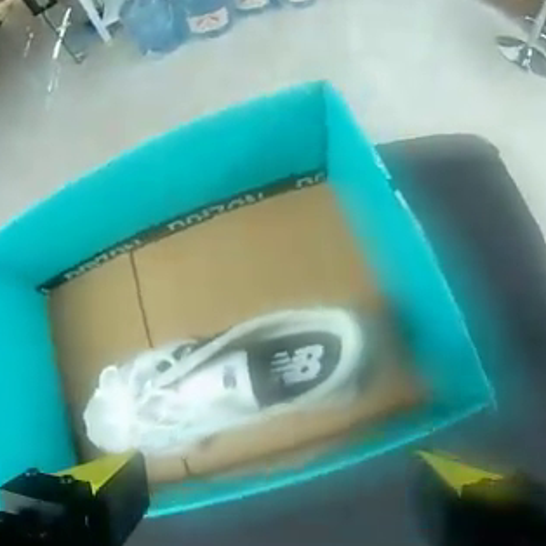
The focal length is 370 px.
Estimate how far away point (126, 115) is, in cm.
147.8
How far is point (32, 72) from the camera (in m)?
1.79
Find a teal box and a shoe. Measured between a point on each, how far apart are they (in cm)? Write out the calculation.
Teal box: at (296, 133), depth ≈ 31.3 cm
Shoe: at (179, 393), depth ≈ 28.9 cm
Difference across the image ≈ 25.6 cm
Depth difference = 31.3 - 28.9 = 2.4 cm
Distance = sqrt(difference across the image^2 + depth difference^2) = sqrt(25.6^2 + 2.4^2) = 25.7 cm
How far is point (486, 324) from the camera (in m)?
0.35
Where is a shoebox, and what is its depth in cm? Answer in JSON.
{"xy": [261, 207], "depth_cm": 40.4}
